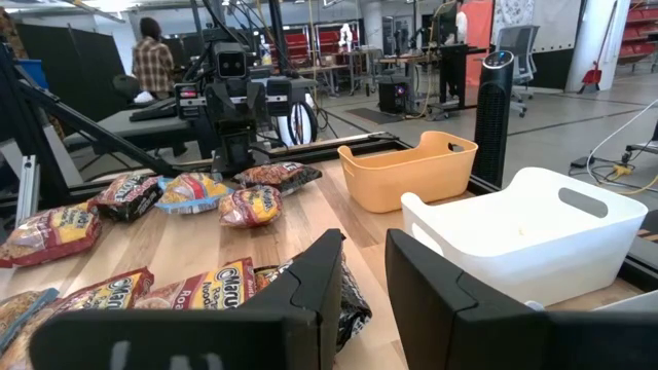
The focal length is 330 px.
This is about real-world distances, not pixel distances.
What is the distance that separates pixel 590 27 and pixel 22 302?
19.051 ft

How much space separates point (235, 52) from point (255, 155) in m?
0.254

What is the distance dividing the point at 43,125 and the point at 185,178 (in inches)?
14.71

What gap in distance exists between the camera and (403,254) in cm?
8.7

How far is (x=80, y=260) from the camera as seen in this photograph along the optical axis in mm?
484

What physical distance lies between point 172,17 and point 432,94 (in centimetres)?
354.1

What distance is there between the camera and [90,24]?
395.9 centimetres

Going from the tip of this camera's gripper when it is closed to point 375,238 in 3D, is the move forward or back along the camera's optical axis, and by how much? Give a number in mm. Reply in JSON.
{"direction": "forward", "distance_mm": 330}

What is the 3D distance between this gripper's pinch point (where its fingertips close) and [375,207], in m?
0.411

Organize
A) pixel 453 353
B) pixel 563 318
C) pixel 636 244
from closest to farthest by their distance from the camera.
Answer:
pixel 563 318 → pixel 453 353 → pixel 636 244

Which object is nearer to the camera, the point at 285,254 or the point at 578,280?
the point at 578,280

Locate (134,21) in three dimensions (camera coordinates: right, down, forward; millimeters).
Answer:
(-2502, -2084, 4112)

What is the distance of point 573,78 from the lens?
452.4 cm

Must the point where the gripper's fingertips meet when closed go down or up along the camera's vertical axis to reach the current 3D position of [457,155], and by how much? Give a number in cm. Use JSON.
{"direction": "up", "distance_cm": 6.7}

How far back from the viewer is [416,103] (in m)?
4.506

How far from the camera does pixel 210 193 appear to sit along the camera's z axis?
596mm

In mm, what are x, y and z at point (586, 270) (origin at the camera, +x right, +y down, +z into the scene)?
(242, 80, 312)

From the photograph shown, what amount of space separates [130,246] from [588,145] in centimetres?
355.9

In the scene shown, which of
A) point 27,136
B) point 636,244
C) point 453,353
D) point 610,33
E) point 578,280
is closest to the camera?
point 453,353

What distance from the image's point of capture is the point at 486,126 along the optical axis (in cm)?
156.1

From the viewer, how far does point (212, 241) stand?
49.3cm

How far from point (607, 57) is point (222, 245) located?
5.690 m

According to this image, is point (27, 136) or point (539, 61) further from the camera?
point (539, 61)

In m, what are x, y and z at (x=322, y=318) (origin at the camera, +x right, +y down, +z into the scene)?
(-0.002, 0.025, 0.063)

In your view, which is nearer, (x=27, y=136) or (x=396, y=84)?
(x=27, y=136)

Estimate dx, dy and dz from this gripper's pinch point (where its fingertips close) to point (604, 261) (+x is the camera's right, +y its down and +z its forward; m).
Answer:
(0.249, 0.053, 0.205)

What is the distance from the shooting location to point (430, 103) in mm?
4514
